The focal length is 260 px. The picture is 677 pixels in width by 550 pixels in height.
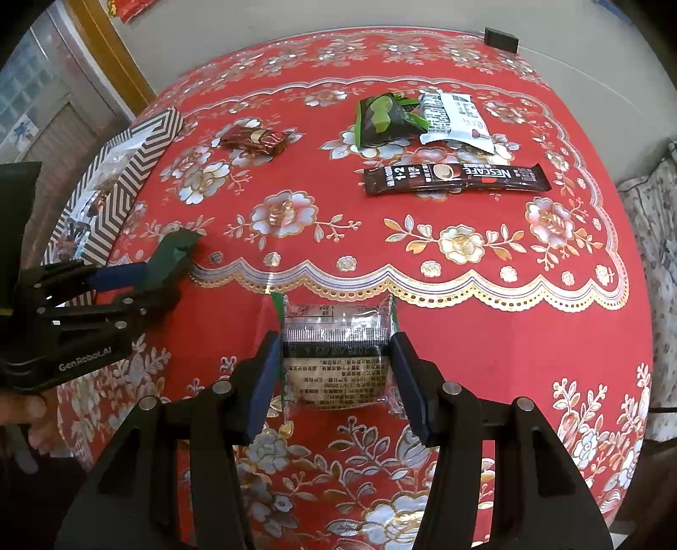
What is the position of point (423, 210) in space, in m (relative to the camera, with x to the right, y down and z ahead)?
(0.059, -0.044, 0.163)

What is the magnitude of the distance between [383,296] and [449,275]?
0.137 ft

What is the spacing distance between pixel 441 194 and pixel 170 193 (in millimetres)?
254

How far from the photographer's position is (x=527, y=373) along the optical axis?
0.366 feet

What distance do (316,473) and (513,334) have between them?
5.32 inches

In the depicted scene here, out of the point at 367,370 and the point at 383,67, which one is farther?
the point at 383,67

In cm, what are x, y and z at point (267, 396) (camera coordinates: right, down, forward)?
(-2.4, 4.3, 8.4)

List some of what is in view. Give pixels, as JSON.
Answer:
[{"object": "clear printed packet", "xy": [337, 359]}]

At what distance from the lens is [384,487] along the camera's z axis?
104 mm

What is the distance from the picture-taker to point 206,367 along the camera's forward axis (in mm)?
147

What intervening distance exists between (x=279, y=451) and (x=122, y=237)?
26.8 cm

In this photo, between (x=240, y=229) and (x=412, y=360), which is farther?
(x=240, y=229)

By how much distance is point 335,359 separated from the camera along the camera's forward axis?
0.359 ft

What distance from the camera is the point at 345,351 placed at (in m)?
0.110

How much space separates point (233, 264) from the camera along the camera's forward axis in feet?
0.567

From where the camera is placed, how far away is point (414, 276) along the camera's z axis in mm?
147

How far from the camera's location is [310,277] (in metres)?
0.159

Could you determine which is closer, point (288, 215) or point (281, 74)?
point (288, 215)
